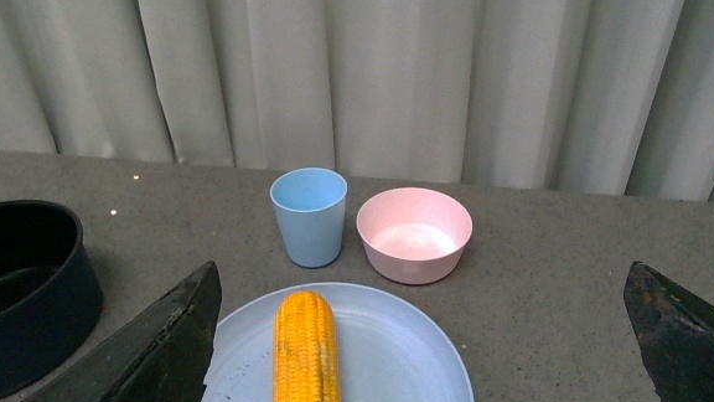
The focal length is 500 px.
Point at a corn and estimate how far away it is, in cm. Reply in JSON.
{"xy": [306, 398], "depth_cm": 33.2}
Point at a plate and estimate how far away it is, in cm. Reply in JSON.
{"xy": [405, 386], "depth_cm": 39.1}
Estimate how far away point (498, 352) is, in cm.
42.8
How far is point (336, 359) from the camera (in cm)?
37.5
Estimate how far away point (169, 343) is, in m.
0.078
